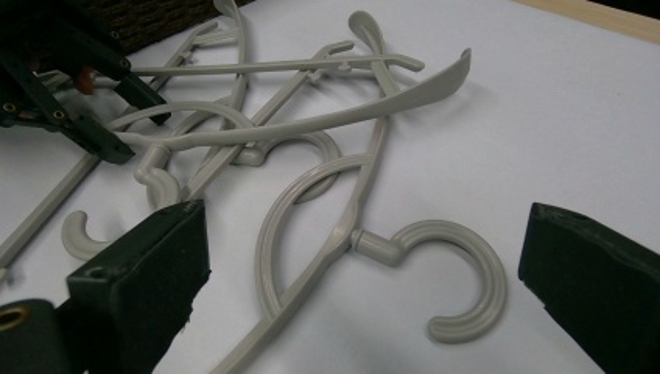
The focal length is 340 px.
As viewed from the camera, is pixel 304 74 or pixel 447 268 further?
pixel 304 74

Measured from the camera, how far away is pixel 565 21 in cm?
32.4

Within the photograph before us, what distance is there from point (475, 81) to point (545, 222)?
0.23 metres

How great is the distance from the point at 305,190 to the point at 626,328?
17.1cm

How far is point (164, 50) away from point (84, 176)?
0.527ft

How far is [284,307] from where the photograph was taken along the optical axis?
169mm

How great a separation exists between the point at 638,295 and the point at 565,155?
0.653 ft

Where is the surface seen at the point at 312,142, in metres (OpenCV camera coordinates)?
(-0.012, -0.032, 0.242)

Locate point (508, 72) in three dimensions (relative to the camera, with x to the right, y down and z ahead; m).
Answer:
(0.152, -0.098, 0.284)

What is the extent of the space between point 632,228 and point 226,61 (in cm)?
33.1

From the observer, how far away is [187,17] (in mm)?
351

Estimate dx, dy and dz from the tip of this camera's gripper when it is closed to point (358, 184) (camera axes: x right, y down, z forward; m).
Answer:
(0.010, -0.010, 0.102)

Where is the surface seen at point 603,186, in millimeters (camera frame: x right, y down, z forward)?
(172, -1, 210)

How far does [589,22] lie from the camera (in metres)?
0.32

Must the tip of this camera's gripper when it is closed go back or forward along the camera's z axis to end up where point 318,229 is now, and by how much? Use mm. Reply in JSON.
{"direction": "forward", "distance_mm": 91}

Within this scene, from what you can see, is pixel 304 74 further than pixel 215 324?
Yes

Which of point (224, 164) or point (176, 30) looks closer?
point (224, 164)

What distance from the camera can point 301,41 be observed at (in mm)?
333

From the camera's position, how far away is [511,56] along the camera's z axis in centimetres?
29.8

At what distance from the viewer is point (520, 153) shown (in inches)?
9.08

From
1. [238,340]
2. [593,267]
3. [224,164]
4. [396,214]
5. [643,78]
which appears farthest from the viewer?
[643,78]

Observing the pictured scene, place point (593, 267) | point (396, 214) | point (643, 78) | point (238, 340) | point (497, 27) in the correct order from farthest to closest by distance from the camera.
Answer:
point (497, 27), point (643, 78), point (396, 214), point (238, 340), point (593, 267)

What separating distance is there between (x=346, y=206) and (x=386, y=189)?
2.9cm

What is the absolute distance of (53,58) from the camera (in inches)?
9.27

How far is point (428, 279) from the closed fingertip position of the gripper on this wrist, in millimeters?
91

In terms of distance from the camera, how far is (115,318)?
5.7 centimetres

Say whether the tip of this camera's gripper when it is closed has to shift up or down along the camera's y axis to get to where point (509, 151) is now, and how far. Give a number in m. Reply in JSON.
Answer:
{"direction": "up", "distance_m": 0.033}
